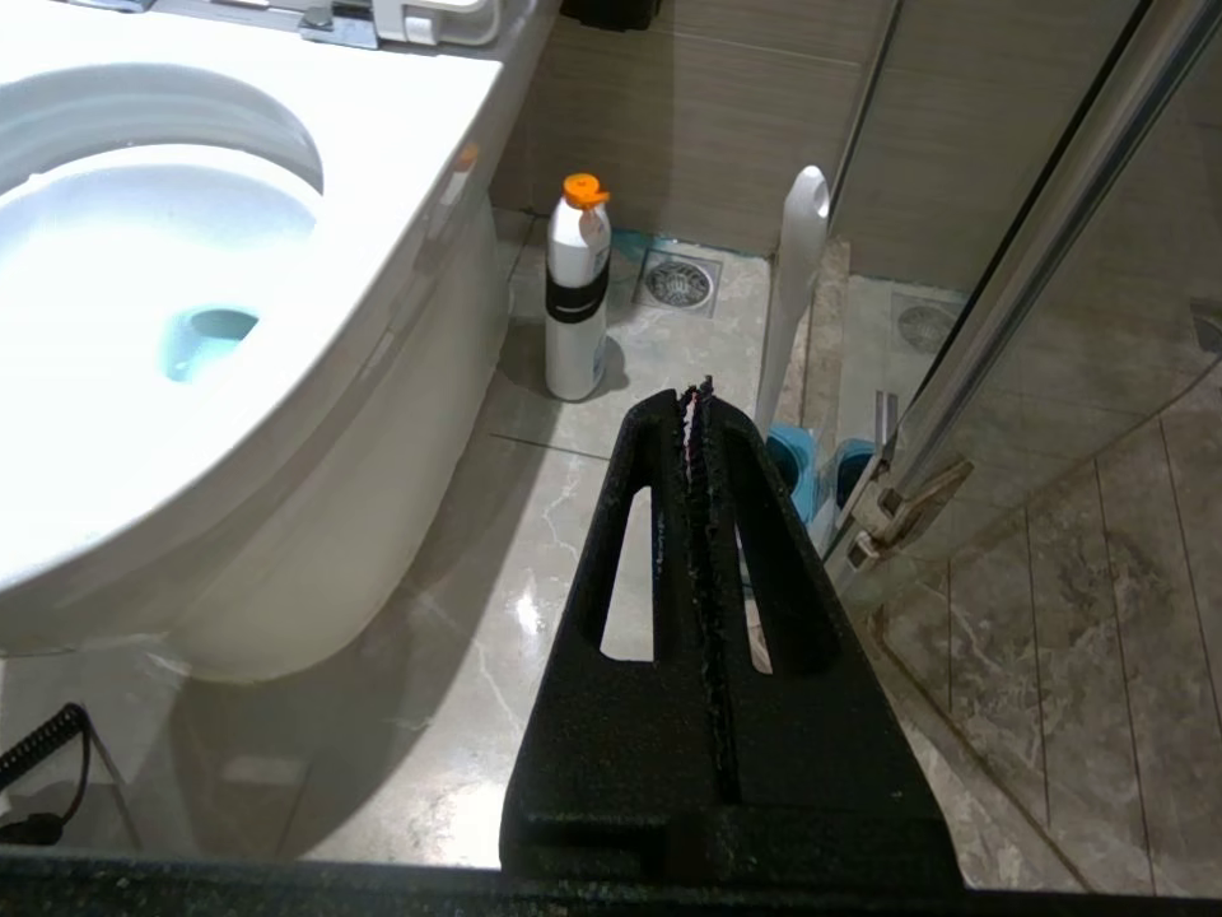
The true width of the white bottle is 2.4 in.
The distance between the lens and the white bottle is 28.7 in.
